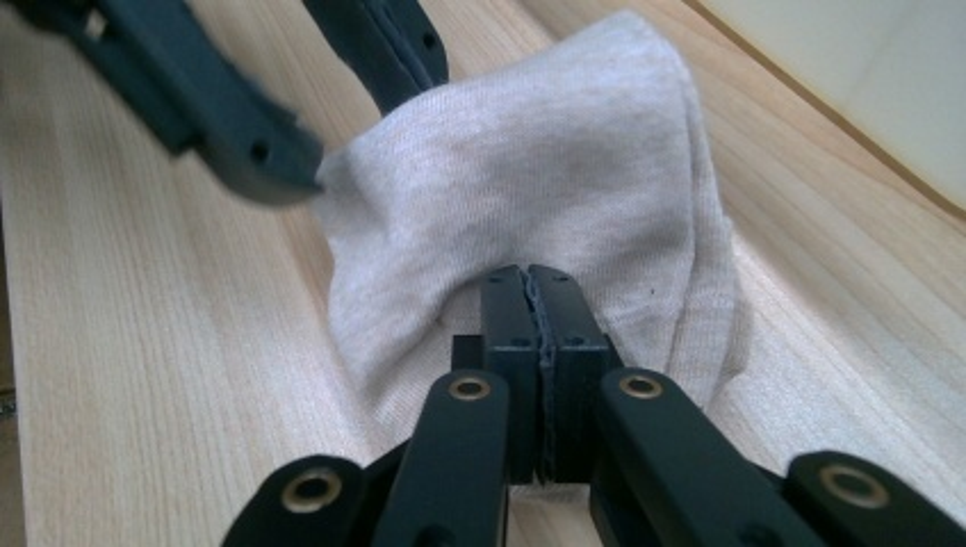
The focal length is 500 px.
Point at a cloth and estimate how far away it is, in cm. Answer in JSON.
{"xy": [538, 165], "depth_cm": 8.1}
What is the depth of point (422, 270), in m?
0.089
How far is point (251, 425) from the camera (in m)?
0.121
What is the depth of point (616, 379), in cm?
6.3
